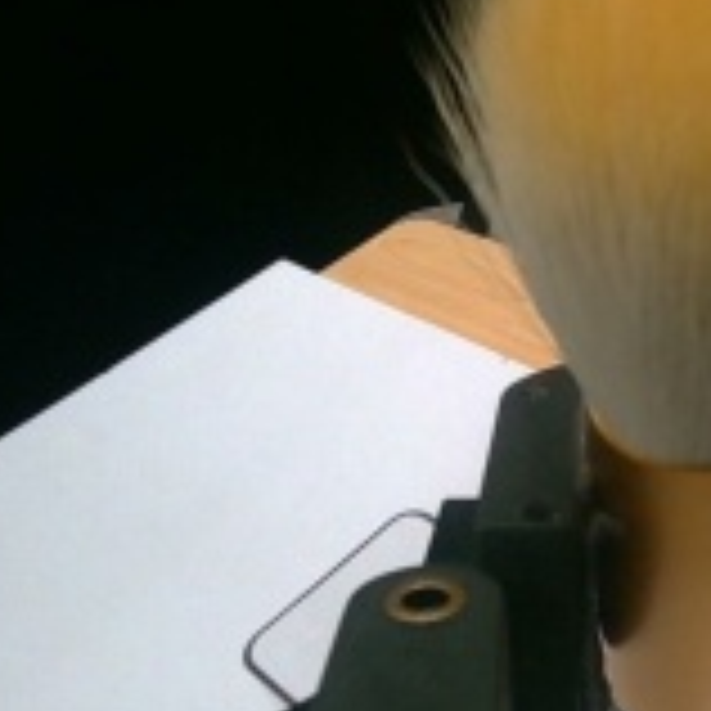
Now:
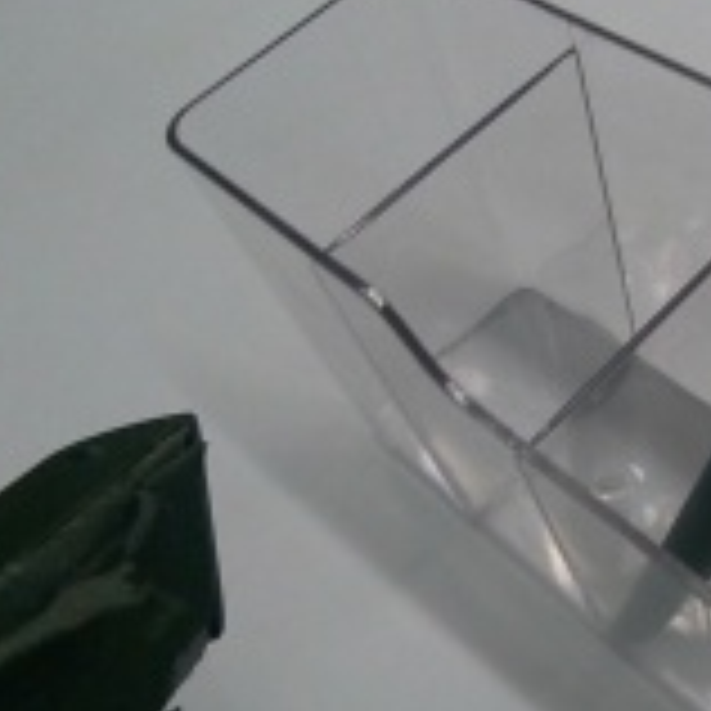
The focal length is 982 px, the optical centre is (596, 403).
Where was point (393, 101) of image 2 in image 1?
hidden
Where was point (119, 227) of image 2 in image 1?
[163, 658]
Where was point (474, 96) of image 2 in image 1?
hidden
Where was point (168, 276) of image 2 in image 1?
[203, 702]
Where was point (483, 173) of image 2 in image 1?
hidden
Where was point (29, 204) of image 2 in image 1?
[89, 638]
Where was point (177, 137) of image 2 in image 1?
[248, 658]
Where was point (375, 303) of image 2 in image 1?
out of view
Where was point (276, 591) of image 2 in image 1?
out of view
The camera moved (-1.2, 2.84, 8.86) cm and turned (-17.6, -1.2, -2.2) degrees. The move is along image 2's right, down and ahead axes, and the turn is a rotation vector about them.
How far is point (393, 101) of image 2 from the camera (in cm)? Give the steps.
In image 1: hidden, so can't triangulate
Depth ≈ 19.6 cm
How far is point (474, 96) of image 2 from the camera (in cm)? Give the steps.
In image 1: hidden, so can't triangulate
Depth ≈ 19.8 cm
